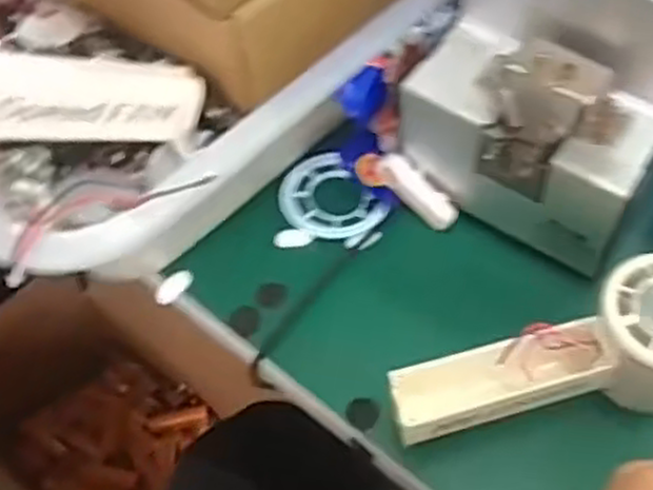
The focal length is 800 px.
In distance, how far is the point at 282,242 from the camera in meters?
0.43

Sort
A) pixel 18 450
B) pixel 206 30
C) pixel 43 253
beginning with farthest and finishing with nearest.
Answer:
pixel 18 450 > pixel 206 30 > pixel 43 253

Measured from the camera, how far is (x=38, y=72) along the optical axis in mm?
359

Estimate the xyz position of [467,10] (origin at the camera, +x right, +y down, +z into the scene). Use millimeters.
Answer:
(73, -123, 404)

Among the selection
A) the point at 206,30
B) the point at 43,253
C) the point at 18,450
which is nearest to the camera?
the point at 43,253

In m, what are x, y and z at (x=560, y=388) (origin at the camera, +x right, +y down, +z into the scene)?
(0.107, 0.065, 0.354)

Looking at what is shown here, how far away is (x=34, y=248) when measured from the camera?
33.8 centimetres

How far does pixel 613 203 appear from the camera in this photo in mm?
349

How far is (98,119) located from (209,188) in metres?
0.07

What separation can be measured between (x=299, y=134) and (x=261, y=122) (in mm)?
76

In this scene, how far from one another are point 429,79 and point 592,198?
3.99 inches

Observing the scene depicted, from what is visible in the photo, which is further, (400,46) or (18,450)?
(18,450)

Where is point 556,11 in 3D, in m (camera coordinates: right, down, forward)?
(0.110, -0.112, 0.365)

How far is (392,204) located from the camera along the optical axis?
0.44m

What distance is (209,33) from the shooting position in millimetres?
380

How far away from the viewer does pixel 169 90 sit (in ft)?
1.29

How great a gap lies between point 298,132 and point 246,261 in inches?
2.96

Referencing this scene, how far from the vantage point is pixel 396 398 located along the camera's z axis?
1.146 ft

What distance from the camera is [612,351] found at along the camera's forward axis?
0.34 meters

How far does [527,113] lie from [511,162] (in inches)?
1.02

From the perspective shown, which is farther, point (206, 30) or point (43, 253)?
point (206, 30)
